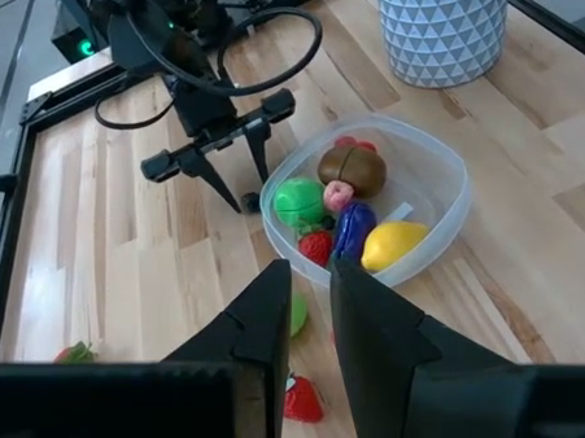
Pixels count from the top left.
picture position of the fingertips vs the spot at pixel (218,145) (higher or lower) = Lower.
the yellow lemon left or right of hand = Right.
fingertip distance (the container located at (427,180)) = 13.3 inches.
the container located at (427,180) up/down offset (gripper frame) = Down 2.4 inches.
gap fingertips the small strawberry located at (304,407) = 9.6 inches.
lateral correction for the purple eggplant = Right.
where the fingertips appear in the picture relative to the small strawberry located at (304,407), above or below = Above.
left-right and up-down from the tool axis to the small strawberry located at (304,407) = Right 0.3 inches and down 7.6 inches.
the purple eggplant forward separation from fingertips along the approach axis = 9.7 inches.
